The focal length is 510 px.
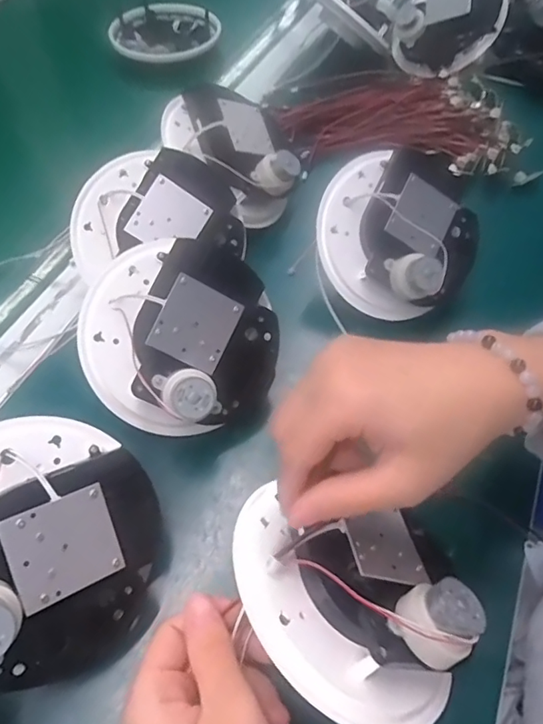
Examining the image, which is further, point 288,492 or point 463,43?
point 463,43

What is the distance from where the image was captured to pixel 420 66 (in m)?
0.595

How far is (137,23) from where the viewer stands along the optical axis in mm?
656

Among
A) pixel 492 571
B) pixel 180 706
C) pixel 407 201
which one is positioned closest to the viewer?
pixel 180 706

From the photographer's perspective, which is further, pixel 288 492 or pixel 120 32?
pixel 120 32

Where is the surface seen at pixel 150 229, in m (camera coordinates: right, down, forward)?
(-0.085, -0.092, 0.359)

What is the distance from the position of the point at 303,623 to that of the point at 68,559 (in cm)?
11.5

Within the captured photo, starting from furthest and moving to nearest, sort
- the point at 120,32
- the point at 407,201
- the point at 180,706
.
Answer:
the point at 120,32
the point at 407,201
the point at 180,706

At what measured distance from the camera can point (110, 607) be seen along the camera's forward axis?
0.266 m

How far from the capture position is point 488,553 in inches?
11.96

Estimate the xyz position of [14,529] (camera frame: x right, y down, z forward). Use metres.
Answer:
(-0.117, 0.076, 0.234)

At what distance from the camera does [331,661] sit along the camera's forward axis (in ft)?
0.710

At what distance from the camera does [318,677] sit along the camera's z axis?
0.208 m

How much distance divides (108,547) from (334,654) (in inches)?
4.65

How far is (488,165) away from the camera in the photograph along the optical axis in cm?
48.7

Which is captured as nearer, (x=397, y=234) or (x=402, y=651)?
(x=402, y=651)

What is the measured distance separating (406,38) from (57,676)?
667 mm

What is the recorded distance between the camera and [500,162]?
48.7 cm

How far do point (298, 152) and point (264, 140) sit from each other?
8.6 centimetres

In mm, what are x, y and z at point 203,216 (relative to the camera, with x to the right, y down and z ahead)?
(-49, -104, 366)

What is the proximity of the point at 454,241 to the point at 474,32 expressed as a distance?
0.320 m

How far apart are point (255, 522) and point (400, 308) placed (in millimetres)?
212

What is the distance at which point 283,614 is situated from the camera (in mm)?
220
